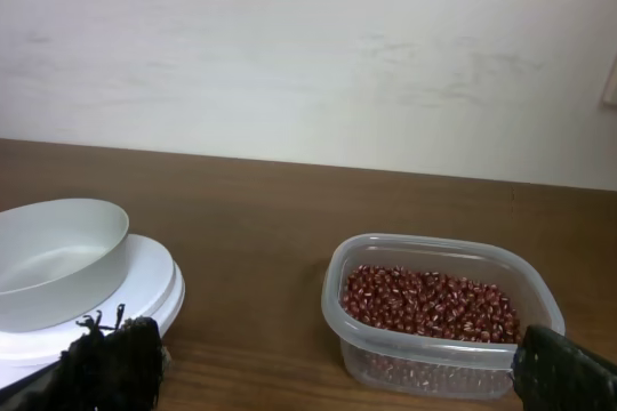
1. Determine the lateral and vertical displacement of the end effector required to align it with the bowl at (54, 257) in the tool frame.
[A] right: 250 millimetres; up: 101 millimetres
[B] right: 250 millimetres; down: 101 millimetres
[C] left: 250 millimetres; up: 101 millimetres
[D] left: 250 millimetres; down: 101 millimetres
D
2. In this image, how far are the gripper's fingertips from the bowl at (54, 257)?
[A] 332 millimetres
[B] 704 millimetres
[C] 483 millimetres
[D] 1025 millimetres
A
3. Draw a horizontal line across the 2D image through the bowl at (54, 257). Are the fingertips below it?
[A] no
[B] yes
B
